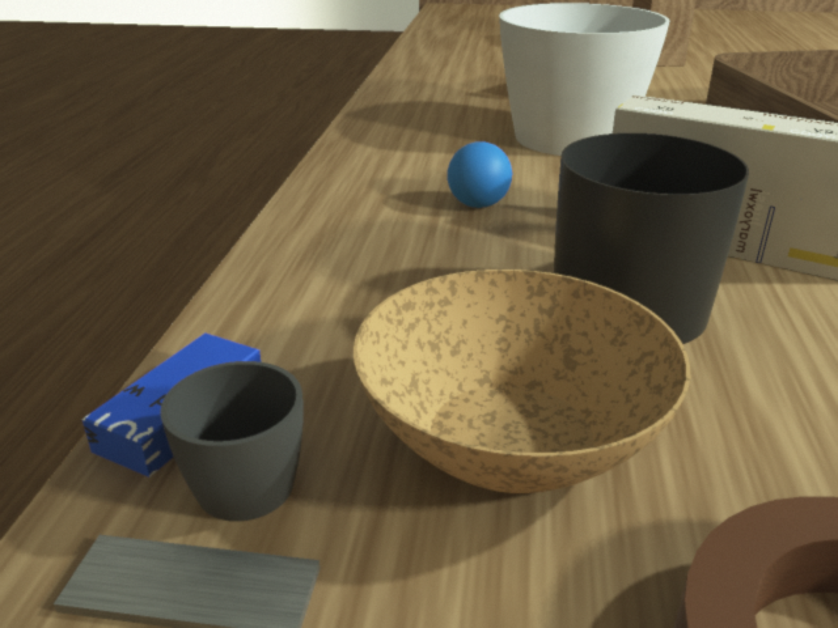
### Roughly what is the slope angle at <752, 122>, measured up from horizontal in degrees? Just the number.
2

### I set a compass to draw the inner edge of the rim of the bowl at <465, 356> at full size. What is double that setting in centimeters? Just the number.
12.1

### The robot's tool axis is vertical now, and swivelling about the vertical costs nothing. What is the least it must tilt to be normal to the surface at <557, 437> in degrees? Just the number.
0

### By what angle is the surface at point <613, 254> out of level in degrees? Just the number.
88

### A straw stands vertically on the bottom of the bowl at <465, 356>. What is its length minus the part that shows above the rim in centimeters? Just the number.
4.2

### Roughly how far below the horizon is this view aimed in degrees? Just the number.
31

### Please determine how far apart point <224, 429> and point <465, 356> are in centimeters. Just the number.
10.8

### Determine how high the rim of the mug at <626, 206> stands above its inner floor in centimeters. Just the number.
7.7

